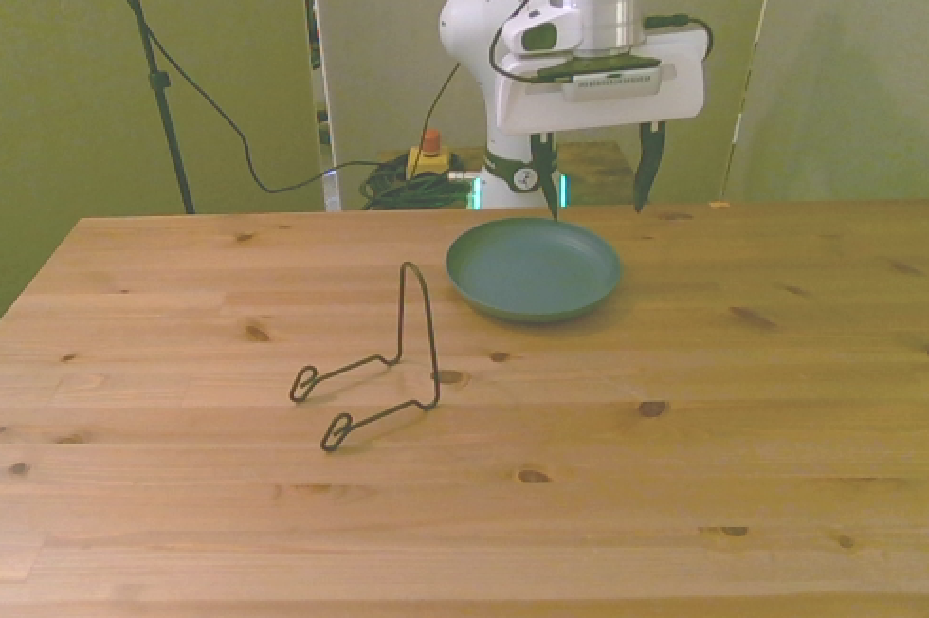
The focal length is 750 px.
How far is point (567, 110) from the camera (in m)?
0.707
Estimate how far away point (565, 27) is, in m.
0.654
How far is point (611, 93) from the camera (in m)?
0.699
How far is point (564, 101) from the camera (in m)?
0.702
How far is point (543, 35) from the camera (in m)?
0.660
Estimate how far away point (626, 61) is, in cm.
68.0
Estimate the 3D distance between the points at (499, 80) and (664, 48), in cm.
15.2
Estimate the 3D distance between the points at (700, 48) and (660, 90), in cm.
4.9
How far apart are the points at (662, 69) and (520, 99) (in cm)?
13.3
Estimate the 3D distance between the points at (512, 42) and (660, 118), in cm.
16.5
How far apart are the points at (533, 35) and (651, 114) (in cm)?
14.2
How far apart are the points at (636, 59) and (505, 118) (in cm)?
12.9
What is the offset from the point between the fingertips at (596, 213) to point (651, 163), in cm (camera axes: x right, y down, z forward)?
4.5, -4.6, -3.6
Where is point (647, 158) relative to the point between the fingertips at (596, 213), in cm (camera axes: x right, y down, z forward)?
4.1, -5.2, -3.9
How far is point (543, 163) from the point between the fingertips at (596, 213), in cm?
8.5
